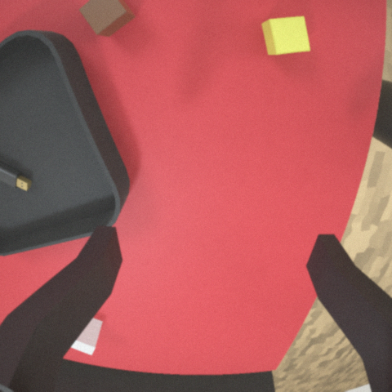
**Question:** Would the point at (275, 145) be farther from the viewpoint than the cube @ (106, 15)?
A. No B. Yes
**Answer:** B

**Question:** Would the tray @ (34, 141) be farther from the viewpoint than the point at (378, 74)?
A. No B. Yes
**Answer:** B

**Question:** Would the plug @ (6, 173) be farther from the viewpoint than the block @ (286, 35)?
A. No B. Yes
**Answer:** B

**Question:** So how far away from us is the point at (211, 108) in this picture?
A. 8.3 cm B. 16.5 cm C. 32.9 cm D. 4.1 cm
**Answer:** B

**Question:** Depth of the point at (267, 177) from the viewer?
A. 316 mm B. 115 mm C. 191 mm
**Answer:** C

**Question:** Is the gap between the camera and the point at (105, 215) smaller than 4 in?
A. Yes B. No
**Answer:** B

